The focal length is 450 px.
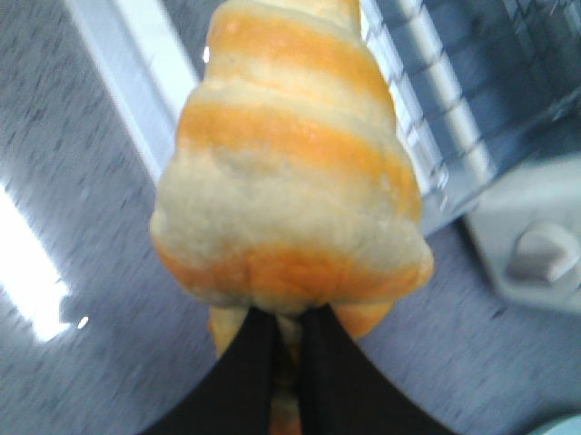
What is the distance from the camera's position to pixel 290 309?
0.102 meters

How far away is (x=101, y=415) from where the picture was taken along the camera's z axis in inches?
9.01

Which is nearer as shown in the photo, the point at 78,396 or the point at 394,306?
the point at 78,396

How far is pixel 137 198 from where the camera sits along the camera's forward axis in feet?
0.791

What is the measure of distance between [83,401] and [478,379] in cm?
24.8

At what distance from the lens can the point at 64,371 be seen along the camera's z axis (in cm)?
22.5

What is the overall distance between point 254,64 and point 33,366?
0.196 meters

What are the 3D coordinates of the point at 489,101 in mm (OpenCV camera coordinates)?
(141, -74, 315)

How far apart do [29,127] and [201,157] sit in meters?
0.161

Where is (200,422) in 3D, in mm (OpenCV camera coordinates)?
(-12, 30, 63)

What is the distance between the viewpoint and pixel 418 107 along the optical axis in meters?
0.280

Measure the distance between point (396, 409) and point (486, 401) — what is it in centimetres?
28.9

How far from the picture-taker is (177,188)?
111 mm

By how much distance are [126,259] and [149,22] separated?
12.1 cm

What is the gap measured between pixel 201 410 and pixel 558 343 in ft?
1.146

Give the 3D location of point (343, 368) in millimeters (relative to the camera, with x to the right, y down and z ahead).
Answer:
(10, 28, 79)

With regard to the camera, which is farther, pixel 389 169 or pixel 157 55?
pixel 157 55

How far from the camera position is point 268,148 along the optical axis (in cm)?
10.3

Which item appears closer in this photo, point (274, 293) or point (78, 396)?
point (274, 293)

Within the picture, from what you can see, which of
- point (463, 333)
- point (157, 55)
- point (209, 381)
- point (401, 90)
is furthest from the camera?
point (463, 333)

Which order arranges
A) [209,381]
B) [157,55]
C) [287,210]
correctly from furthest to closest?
1. [157,55]
2. [287,210]
3. [209,381]

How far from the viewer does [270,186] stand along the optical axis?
0.103 meters

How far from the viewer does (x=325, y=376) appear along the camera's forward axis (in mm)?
76
